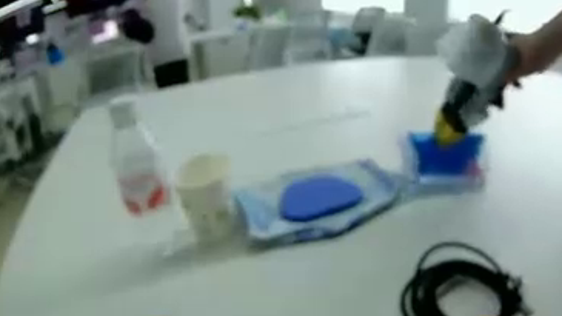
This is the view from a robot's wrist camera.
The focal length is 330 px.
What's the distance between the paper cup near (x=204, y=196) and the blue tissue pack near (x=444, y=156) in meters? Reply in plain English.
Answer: Roughly 0.328m.
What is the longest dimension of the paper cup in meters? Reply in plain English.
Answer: Maybe 0.100m.
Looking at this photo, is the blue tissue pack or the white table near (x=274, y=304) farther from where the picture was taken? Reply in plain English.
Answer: The blue tissue pack, it's more distant.
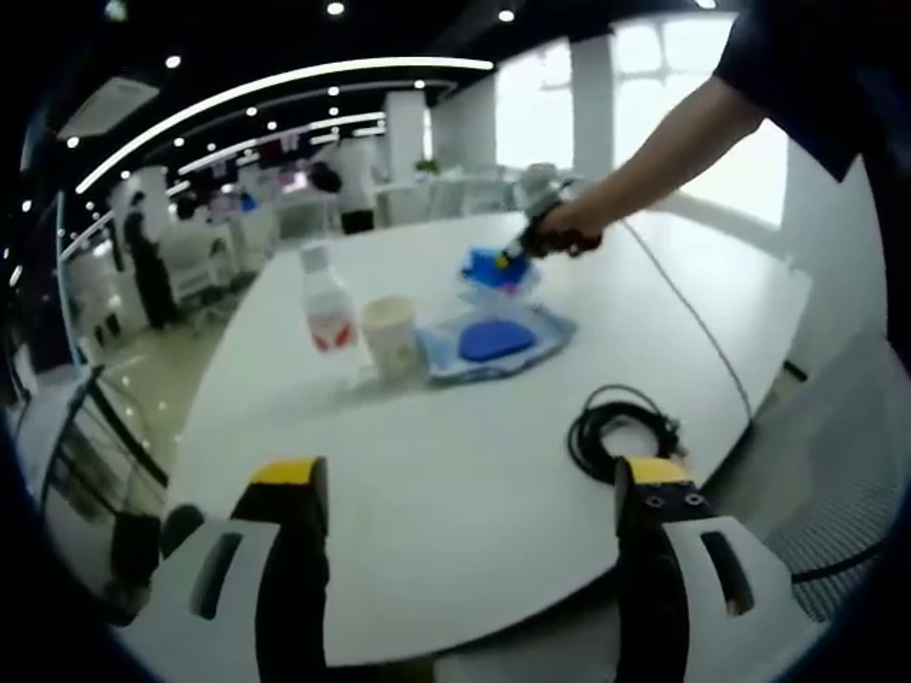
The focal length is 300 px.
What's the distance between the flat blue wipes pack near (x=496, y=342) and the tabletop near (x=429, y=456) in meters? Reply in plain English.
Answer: Roughly 0.186m.
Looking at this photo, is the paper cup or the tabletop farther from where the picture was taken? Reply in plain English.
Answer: The paper cup, it's more distant.
